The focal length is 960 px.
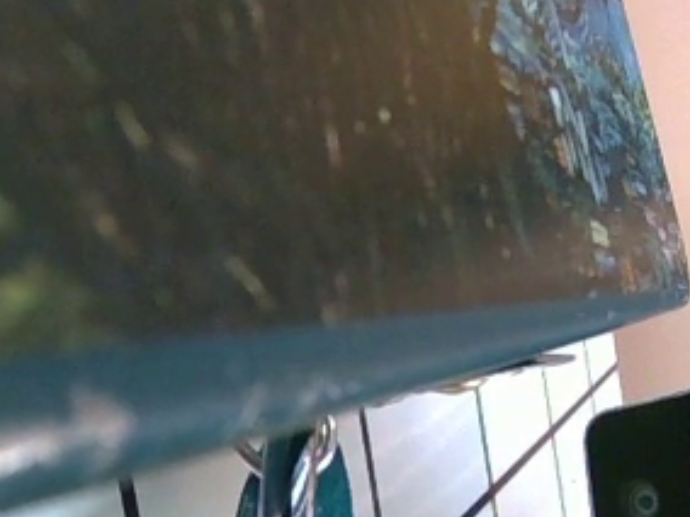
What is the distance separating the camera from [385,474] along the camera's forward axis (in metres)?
0.255

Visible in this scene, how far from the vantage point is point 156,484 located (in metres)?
0.164

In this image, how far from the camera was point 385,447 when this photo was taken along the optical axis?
10.16 inches

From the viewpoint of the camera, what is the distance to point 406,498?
0.877 feet

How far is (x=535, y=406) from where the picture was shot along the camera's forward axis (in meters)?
0.411

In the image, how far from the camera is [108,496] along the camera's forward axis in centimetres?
15.2

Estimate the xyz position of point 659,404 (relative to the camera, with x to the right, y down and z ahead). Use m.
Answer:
(0.065, 0.031, 0.203)

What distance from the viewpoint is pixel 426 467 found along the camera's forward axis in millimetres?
285

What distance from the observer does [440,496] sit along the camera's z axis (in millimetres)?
292

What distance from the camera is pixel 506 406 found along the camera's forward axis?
0.369 m
